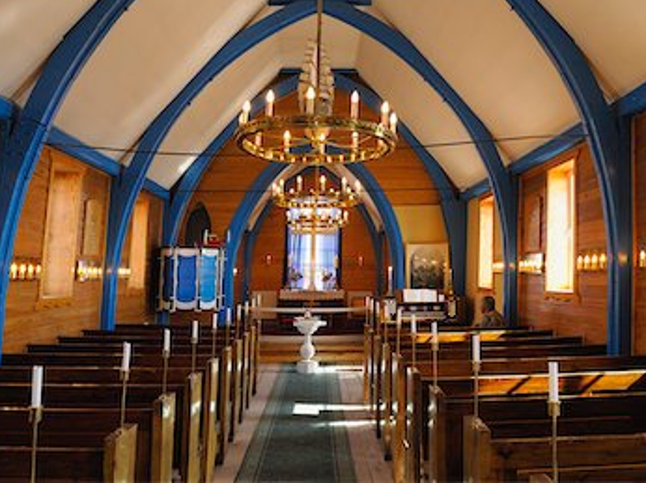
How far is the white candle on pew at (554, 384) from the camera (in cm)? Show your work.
Edges: (553, 360), (553, 402)
True size ≈ 17.9 cm
Size in pixels = 402 - 360 = 42 px
Focal length ≈ 600 px
Depth = focal length * true size / size in pixels = 600 * 17.9 / 42 = 255.7 cm
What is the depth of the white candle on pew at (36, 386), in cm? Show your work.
Edges: (37, 365), (36, 408)
True size ≈ 18.0 cm
Size in pixels = sqrt((37 - 36)^2 + (408 - 365)^2) = 43 px
Depth = focal length * true size / size in pixels = 600 * 18.0 / 43 = 251.2 cm
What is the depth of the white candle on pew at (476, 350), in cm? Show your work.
Edges: (475, 333), (476, 366)
True size ≈ 20.3 cm
Size in pixels = sqrt((476 - 475)^2 + (366 - 333)^2) = 33 px
Depth = focal length * true size / size in pixels = 600 * 20.3 / 33 = 369.1 cm
